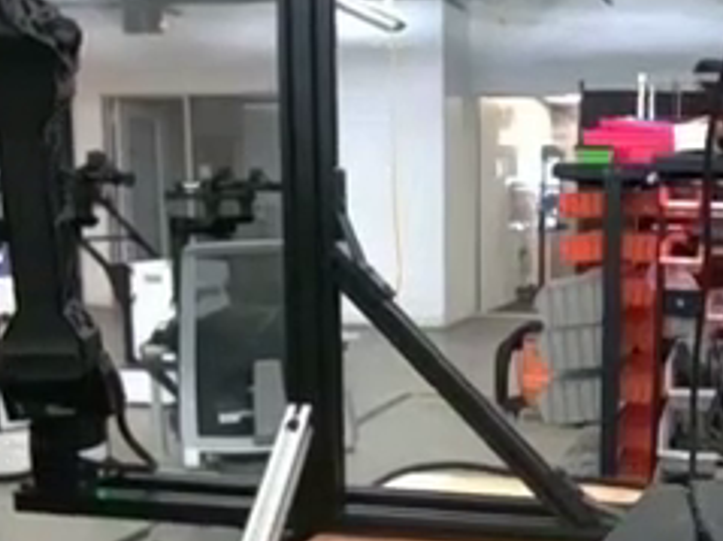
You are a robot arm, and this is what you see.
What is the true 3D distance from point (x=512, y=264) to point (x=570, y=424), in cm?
224.5 centimetres
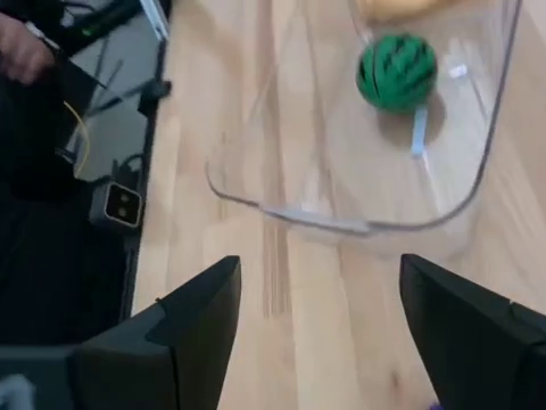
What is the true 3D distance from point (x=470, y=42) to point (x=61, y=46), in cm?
70.5 centimetres
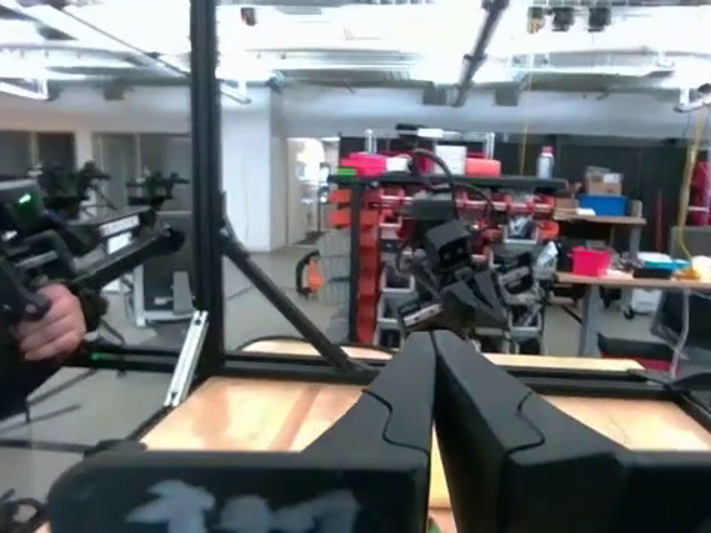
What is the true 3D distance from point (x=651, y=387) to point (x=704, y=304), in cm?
214.9 centimetres
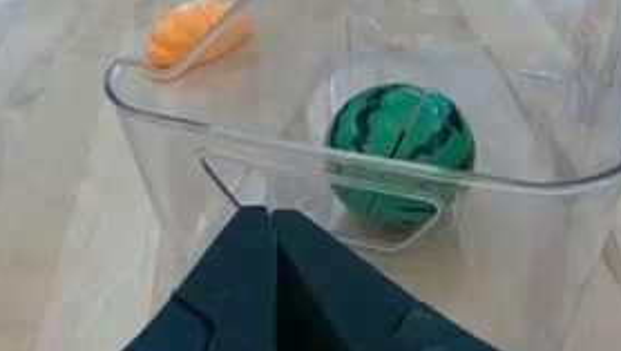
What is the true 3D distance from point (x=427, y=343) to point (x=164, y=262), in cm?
27.0 centimetres
